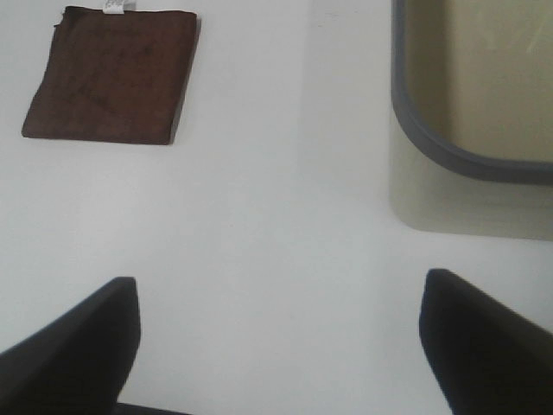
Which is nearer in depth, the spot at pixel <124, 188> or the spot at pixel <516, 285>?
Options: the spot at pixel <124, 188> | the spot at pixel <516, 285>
the spot at pixel <516, 285>
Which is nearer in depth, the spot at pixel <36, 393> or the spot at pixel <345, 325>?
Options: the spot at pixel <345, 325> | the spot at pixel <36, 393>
the spot at pixel <36, 393>
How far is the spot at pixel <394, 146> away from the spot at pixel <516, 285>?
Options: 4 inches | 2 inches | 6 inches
6 inches
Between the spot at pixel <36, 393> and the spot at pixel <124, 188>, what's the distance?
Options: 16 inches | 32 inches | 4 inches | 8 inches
16 inches
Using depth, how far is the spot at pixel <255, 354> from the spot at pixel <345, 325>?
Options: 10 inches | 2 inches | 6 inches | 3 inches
3 inches
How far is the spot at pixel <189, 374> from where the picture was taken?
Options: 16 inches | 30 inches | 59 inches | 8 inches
16 inches
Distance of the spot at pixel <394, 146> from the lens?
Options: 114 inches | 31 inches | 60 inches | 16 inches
16 inches
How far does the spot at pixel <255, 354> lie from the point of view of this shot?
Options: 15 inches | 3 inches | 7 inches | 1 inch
15 inches
